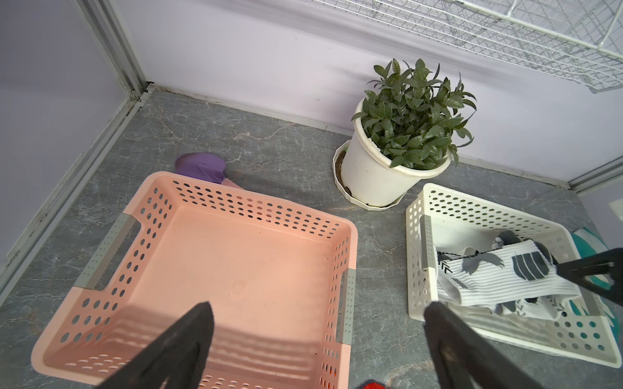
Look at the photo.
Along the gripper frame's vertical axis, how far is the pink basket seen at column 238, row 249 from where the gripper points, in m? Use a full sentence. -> For the arm to point straight at the pink basket seen at column 238, row 249, its up/down shift in the end effector's frame is 0.147 meters down.
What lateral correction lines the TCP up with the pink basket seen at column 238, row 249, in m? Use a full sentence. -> The sideways correction needed to align the end effector with the pink basket is 0.120 meters left.
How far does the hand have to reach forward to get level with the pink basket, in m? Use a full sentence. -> The approach-axis offset between the TCP and the pink basket is 0.211 meters.
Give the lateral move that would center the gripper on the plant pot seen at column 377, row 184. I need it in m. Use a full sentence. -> Relative to the jaws, the side-to-side position of the plant pot seen at column 377, row 184 is 0.107 meters right.
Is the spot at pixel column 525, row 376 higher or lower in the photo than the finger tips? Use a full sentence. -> In the photo, the spot at pixel column 525, row 376 appears lower than the finger tips.
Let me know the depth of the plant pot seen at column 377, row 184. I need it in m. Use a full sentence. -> Along the camera's viewing axis, the plant pot seen at column 377, row 184 is 0.369 meters out.
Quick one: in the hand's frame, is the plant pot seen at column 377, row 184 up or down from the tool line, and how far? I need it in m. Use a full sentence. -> The gripper's vertical error to the plant pot seen at column 377, row 184, expressed in its own frame, is 0.068 meters down.
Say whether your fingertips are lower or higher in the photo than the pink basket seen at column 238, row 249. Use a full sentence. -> The fingertips are lower in the photo.
